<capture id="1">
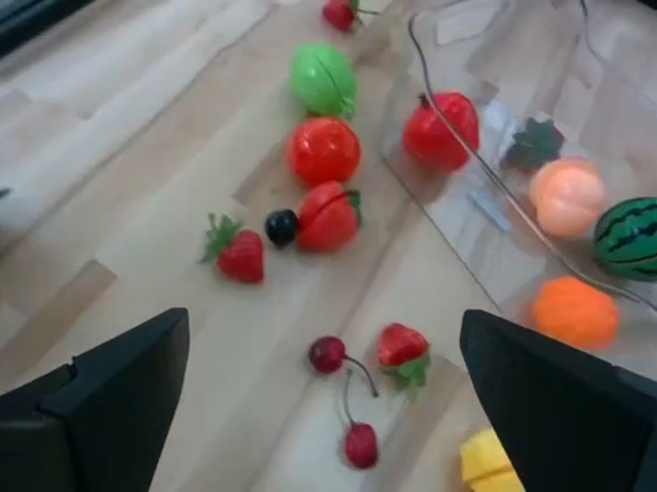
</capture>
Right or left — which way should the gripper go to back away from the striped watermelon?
left
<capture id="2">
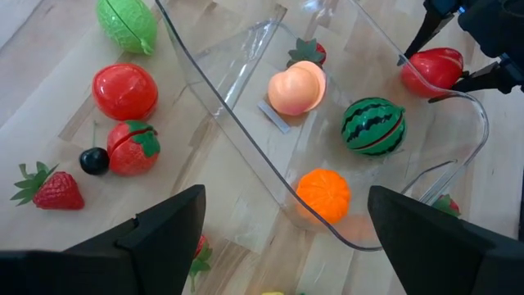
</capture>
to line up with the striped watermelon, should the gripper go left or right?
right
